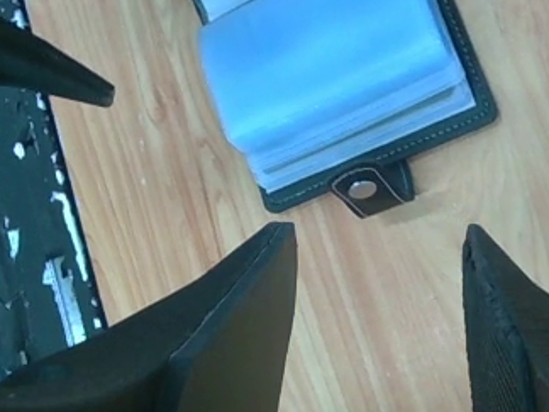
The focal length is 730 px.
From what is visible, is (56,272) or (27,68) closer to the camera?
(27,68)

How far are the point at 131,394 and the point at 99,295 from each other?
0.985 ft

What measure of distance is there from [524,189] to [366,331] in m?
0.085

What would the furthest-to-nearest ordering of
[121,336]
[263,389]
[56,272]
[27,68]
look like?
[56,272] > [27,68] > [263,389] > [121,336]

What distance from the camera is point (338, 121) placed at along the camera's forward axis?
283mm

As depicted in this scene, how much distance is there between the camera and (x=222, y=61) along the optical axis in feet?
0.982

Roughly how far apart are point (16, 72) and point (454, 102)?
147 millimetres

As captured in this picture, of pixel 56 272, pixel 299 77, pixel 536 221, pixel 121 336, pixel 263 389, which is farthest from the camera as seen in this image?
pixel 56 272

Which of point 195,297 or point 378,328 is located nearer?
point 195,297

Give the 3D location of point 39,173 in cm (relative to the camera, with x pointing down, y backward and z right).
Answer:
(-1.6, -37.3, -11.0)

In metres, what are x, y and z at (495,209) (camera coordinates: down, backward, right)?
(0.002, -0.267, 0.084)

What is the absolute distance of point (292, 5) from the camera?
0.948 ft

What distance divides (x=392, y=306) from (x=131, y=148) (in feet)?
0.462

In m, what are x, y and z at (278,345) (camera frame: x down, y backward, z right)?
(0.024, -0.129, 0.001)

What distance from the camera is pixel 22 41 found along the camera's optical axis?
0.668ft

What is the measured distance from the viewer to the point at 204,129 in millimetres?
327

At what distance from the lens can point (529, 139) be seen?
260 mm

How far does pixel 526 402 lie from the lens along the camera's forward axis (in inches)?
2.56

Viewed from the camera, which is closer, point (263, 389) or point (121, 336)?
point (121, 336)

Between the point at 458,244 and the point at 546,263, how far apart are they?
3.4 centimetres

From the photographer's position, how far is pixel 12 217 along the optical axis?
38.1 cm

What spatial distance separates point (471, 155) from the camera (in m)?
0.271
